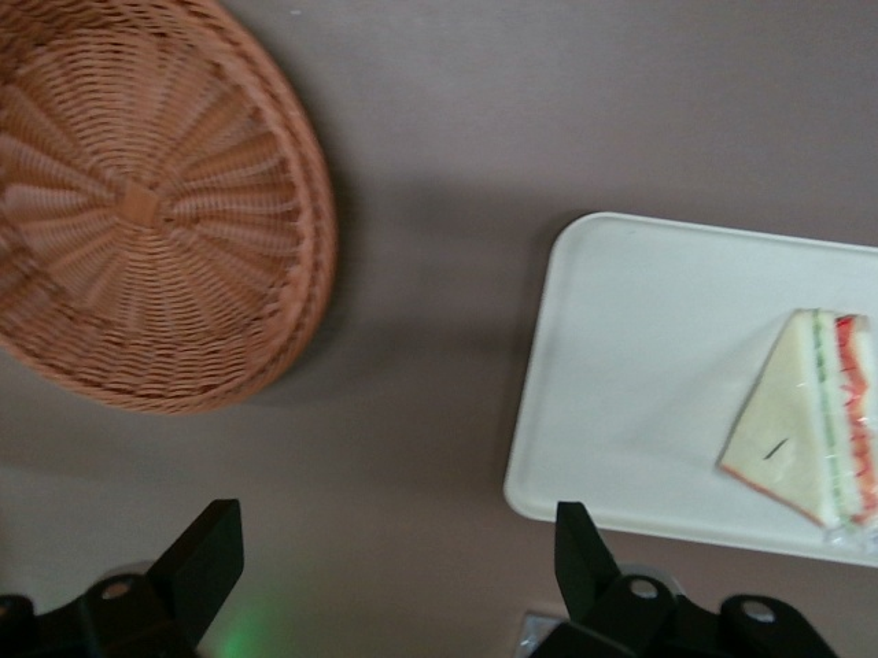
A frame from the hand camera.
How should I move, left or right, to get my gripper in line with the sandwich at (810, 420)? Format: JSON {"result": "right"}
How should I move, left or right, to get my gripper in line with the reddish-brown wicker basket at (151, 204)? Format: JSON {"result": "left"}
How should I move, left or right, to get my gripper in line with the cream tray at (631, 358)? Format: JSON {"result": "right"}
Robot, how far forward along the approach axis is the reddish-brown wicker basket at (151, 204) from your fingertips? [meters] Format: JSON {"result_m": 0.228}
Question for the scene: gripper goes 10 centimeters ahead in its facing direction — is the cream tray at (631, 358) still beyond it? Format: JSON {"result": true}
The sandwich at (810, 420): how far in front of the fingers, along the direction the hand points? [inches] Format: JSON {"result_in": 7.4}
